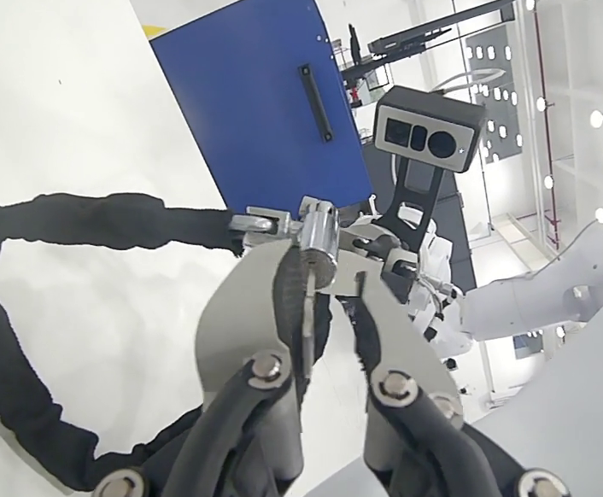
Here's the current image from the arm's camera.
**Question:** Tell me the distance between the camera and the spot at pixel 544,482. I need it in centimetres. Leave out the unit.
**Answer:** 6.5

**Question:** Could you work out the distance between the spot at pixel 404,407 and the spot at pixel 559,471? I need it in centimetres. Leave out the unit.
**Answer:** 36.0

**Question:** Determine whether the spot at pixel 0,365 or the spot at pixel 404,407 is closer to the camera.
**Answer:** spot at pixel 404,407

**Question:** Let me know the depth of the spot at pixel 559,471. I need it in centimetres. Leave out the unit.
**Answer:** 32.4

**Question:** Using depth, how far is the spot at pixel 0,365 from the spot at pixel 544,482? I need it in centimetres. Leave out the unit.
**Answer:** 24.3

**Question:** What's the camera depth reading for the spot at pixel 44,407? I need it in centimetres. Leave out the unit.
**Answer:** 22.3

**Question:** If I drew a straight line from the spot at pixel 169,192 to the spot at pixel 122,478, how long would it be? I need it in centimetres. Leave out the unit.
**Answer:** 44.0

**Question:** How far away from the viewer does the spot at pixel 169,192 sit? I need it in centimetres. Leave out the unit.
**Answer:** 48.3

